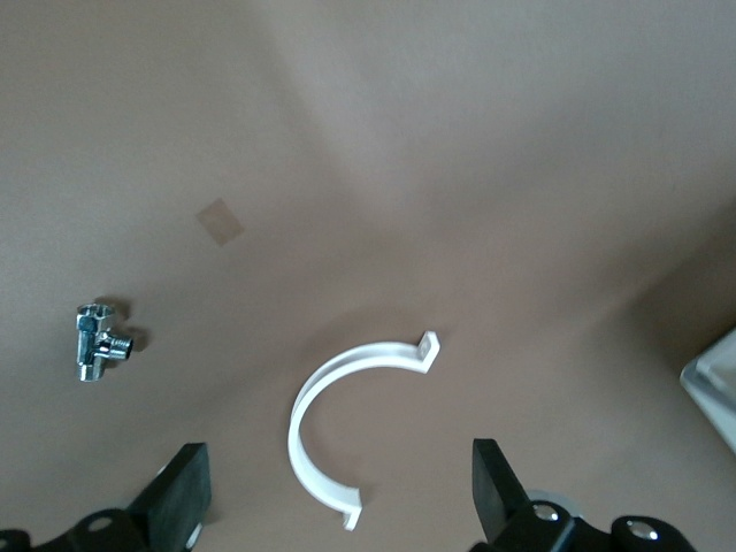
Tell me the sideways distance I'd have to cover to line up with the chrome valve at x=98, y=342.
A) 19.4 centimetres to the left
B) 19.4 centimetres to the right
A) 19.4 centimetres to the left

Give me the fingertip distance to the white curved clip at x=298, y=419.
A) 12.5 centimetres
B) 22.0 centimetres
B) 22.0 centimetres

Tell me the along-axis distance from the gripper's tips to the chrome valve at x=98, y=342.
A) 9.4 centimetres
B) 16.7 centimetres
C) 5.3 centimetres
B) 16.7 centimetres

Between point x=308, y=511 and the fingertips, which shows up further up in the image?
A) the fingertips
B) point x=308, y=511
A) the fingertips

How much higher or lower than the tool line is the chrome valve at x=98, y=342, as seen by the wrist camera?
0.2 centimetres up

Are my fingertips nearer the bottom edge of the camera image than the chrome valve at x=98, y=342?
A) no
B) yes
B) yes

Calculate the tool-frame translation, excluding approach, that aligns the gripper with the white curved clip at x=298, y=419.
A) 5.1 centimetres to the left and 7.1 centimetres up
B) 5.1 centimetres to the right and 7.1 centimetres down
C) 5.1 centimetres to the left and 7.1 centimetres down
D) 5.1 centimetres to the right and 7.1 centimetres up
C) 5.1 centimetres to the left and 7.1 centimetres down

